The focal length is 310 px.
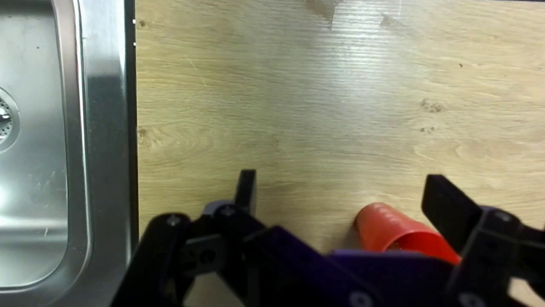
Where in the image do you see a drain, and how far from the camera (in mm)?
[5, 123], 510 mm

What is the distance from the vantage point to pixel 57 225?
517 millimetres

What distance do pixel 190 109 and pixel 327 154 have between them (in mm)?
166

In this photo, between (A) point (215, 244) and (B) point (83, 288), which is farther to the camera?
(B) point (83, 288)

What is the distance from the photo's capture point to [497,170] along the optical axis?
14.51 inches

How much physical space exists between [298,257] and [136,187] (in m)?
0.34

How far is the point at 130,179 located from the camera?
0.37 metres

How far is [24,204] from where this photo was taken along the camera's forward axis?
0.52 meters

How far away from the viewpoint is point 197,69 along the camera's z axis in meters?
0.35

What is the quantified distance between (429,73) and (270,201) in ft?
0.77

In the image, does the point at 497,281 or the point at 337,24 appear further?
the point at 337,24

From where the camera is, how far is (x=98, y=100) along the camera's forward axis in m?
0.36

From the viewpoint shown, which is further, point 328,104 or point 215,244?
point 328,104

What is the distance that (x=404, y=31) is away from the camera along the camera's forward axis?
1.138 ft

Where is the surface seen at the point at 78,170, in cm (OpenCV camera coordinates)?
(-23.1, 1.9, 36.8)

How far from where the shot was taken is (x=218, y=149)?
36.5cm

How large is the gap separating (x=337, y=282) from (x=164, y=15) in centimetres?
35.3

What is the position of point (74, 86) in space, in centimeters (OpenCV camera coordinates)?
(-22.6, -7.6, 35.2)
